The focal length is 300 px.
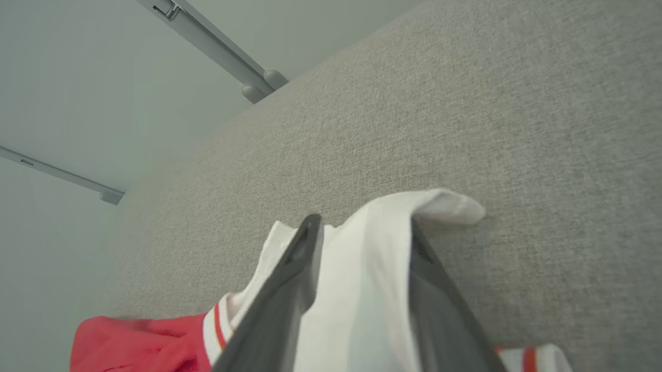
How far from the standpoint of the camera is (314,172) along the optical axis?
0.20 metres

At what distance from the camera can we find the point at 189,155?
14.39 inches

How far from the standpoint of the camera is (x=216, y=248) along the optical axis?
0.748ft

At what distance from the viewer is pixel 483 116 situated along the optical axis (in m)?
0.14

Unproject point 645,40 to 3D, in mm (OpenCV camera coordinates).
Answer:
(126, -59, 110)

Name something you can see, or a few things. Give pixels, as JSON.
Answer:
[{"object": "white sleeve cloth", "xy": [371, 272]}]

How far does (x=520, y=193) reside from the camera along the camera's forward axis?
4.54 inches

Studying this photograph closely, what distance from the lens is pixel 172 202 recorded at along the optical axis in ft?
1.07

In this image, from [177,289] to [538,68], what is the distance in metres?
0.28

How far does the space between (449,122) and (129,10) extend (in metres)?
0.64

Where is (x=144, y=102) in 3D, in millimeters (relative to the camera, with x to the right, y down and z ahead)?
(-456, -206, 759)

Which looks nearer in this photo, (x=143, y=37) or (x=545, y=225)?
(x=545, y=225)

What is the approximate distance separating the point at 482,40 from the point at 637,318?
146 mm

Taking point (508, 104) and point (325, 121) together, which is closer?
point (508, 104)

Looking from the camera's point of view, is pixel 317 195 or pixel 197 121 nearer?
pixel 317 195

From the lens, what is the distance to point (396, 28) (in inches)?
8.55

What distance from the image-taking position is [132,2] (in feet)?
1.74

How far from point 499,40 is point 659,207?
0.11 metres
